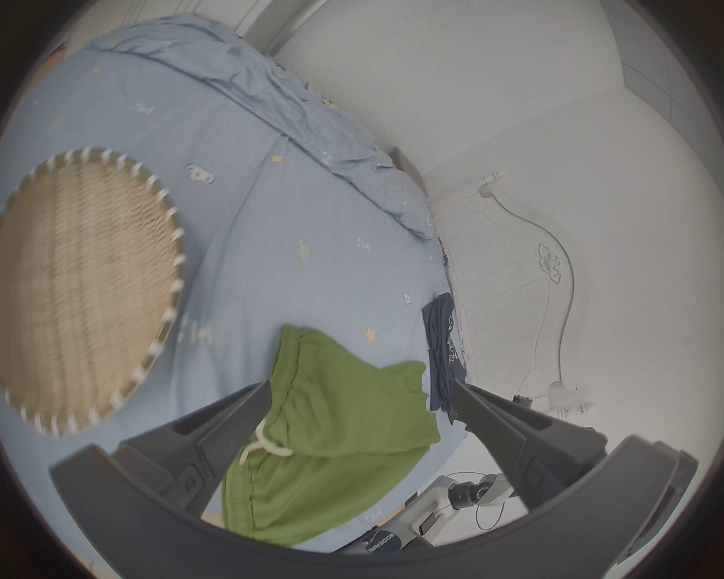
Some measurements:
### What is the depth value of the surface at (285, 180) (inches)? A rough figure will do. Number only.
15

### What is the depth value of the surface at (348, 128) (inches)? A rough figure will do. Number only.
23

### What is the depth value of the surface at (448, 372) (inches)? A rough figure will do. Number only.
26

### What is the depth value of the surface at (318, 360) (inches)? A rough figure will do. Number only.
10

### What is the depth value of the surface at (408, 133) (inches)? A rough figure will do. Number only.
50

